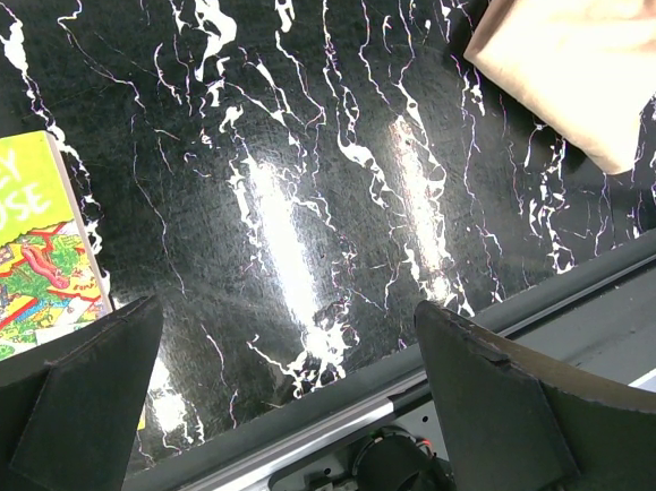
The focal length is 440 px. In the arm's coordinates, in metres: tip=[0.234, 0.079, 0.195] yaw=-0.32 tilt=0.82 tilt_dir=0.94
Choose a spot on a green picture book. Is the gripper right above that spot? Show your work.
Green picture book: pixel (15, 272)
Where the gripper would land: (210, 259)
Error right in the picture ≈ -0.119 m
Error up in the picture ≈ -0.003 m
Picture right, in the arm's axes = (cos(yaw), sin(yaw)) = (cos(-0.32), sin(-0.32)) = (0.949, -0.315)
Picture up, in the arm's axes = (-sin(yaw), cos(yaw)) = (0.315, 0.949)
Move = error right × picture right + error up × picture up = -0.119 × (0.949, -0.315) + (-0.003) × (0.315, 0.949) = (-0.114, 0.035) m
Target = tip + move = (0.234, 0.079) + (-0.114, 0.035) = (0.120, 0.114) m
Distance to move = √((-0.114)² + 0.035²) = 0.119 m
Lined up (within 0.02 m)? 0.119 ≥ 0.02, so no
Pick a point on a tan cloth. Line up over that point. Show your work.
Tan cloth: pixel (567, 45)
Where the gripper would land: (210, 259)
Error right in the picture ≈ 0.275 m
Error up in the picture ≈ 0.173 m
Picture right, in the arm's axes = (cos(yaw), sin(yaw)) = (cos(-0.32), sin(-0.32)) = (0.949, -0.315)
Picture up, in the arm's axes = (-sin(yaw), cos(yaw)) = (0.315, 0.949)
Move = error right × picture right + error up × picture up = 0.275 × (0.949, -0.315) + 0.173 × (0.315, 0.949) = (0.315, 0.078) m
Target = tip + move = (0.234, 0.079) + (0.315, 0.078) = (0.549, 0.157) m
Distance to move = √(0.315² + 0.078²) = 0.325 m
Already lined up (within 0.02 m)? 0.325 ≥ 0.02, so no
